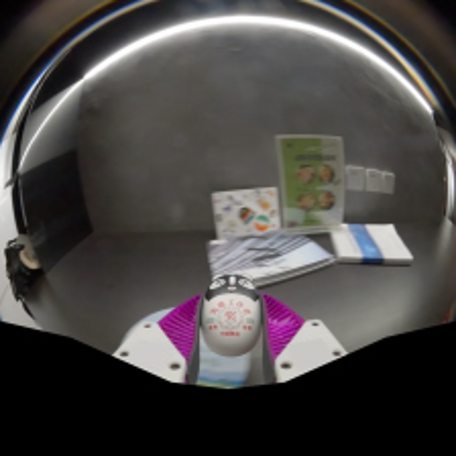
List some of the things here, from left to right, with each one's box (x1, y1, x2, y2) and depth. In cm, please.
- blue and white book: [122, 307, 252, 389]; 19.4 cm
- striped magazine: [208, 232, 336, 287]; 44.5 cm
- white patterned card: [212, 187, 281, 238]; 57.6 cm
- white wall socket: [346, 165, 366, 191]; 51.1 cm

